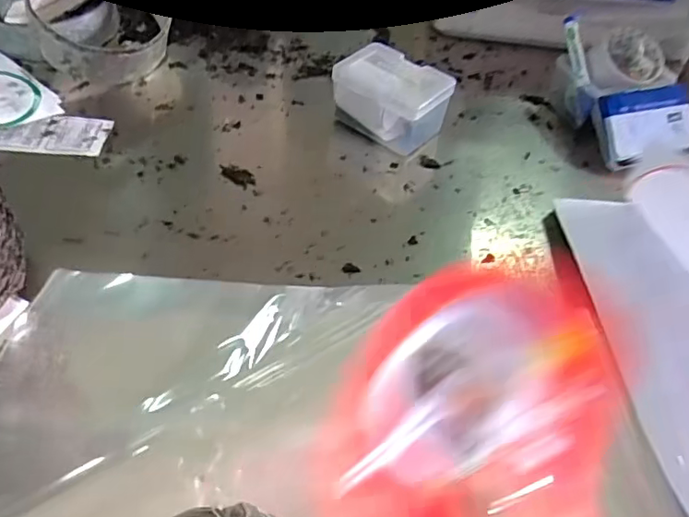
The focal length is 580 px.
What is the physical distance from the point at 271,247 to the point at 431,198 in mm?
199

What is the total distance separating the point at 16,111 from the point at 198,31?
29.6 cm

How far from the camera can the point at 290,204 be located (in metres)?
0.651

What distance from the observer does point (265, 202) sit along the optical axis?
25.55 inches

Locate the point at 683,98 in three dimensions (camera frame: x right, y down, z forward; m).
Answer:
(0.424, -0.201, 0.756)

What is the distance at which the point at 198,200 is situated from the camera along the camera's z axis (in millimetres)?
634

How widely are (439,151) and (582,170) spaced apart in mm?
174

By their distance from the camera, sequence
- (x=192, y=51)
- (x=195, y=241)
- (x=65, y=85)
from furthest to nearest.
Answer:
(x=192, y=51) → (x=65, y=85) → (x=195, y=241)

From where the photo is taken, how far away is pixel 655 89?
74.5cm

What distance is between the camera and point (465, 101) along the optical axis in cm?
81.3

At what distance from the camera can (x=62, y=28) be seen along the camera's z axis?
0.787 meters

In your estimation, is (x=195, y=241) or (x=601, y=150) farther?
(x=601, y=150)

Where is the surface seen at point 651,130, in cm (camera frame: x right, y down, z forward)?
(36.4, -15.2, 71.6)

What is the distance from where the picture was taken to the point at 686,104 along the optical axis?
75.5 centimetres

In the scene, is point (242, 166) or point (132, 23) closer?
point (242, 166)

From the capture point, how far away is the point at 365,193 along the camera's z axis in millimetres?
672

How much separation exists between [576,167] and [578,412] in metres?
0.563

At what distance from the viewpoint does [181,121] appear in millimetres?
726

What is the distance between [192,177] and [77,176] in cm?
12.7

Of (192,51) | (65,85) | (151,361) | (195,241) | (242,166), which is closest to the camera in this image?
(151,361)

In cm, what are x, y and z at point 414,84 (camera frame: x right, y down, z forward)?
(8.2, -20.5, 69.3)

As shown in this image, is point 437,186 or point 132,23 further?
point 132,23

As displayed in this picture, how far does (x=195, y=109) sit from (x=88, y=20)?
0.221 meters
